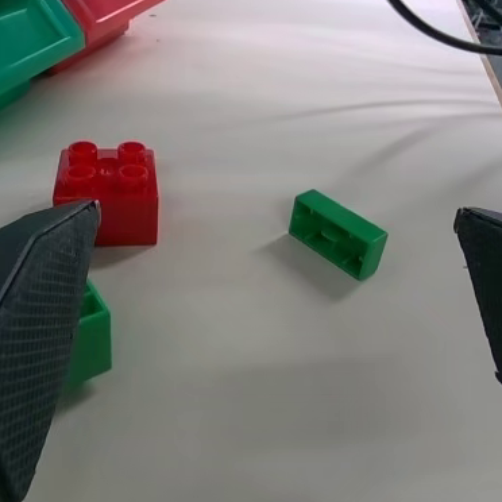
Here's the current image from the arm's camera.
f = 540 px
what length is the green block near x=333, y=231
~3.5 centimeters
Determine the physical width of the green block near x=333, y=231.
~1.9 centimeters
Range to the green block near x=333, y=231?
~18.6 centimeters
